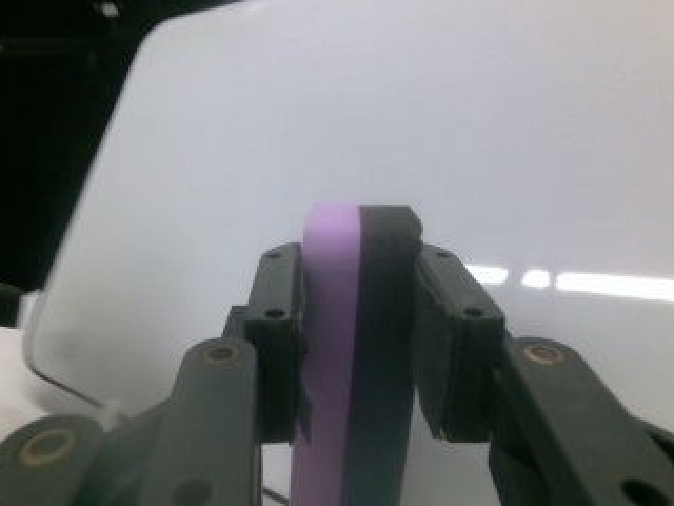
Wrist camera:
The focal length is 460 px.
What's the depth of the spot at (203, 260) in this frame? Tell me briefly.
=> The spot at (203, 260) has a depth from the camera of 26.1 centimeters.
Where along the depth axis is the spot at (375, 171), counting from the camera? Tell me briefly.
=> From the lens, the spot at (375, 171) is about 22.5 centimeters away.
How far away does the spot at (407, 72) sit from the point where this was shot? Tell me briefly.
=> The estimated depth of the spot at (407, 72) from the camera is 23.6 centimeters.
